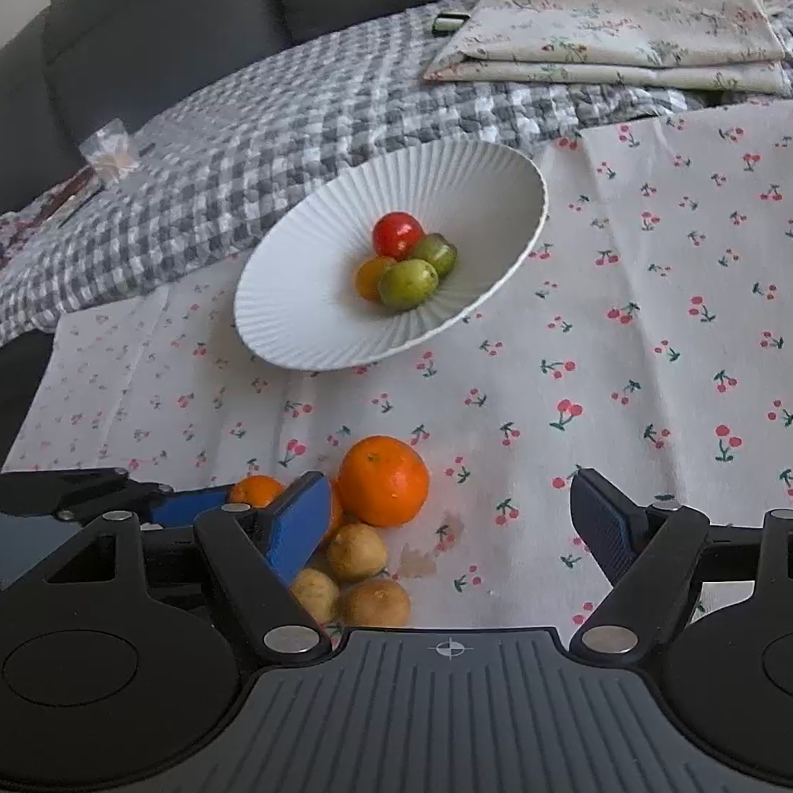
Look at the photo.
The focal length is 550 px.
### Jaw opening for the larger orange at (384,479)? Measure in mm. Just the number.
41

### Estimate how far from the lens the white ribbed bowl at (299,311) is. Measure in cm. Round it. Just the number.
34

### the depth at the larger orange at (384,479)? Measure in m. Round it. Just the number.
0.23

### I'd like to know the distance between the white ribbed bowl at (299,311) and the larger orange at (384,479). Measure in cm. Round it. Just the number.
16

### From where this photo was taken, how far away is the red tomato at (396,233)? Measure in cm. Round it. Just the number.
34

